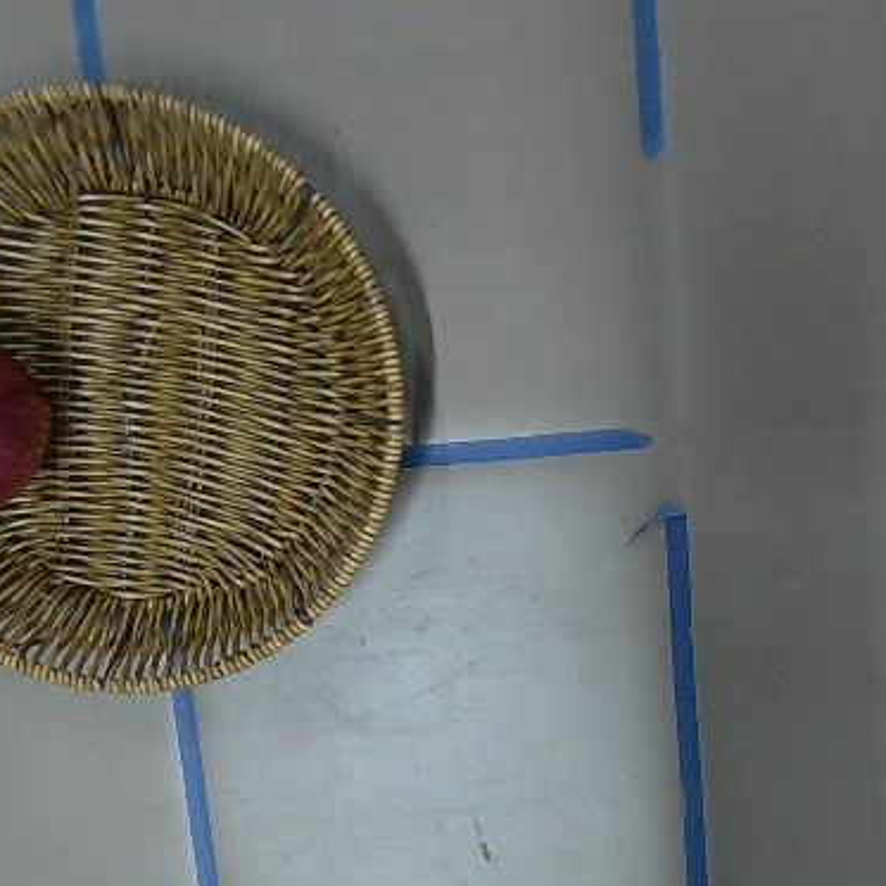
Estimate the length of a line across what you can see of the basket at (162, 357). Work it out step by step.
True size ≈ 25.4 cm
Edge pixels: (48, 86), (169, 689)
Size in pixels = √((169 − 48)² + (689 − 86)²) = 615 px
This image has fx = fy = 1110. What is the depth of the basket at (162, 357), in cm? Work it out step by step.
Depth = focal length × true size / size in pixels = 1110 × 25.4 / 615 = 45.8 cm
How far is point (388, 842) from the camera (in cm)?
54.3
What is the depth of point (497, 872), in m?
0.545
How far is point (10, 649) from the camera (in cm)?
48.8
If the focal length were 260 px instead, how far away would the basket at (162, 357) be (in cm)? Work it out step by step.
Depth = focal length × true size / size in pixels = 260 × 25.4 / 615 = 10.7 cm
